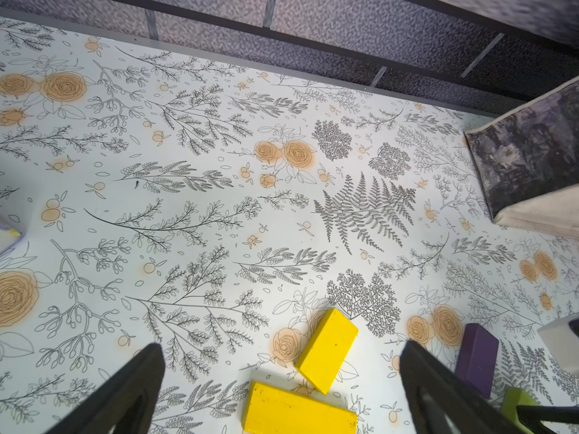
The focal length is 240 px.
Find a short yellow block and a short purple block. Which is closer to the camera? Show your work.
Short yellow block: pixel (324, 354), depth ≈ 21.4 cm
Short purple block: pixel (476, 362), depth ≈ 25.0 cm
Depths: 21.4 < 25.0
Closer: short yellow block
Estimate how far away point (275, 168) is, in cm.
29.0
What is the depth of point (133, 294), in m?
0.205
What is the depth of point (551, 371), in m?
0.285
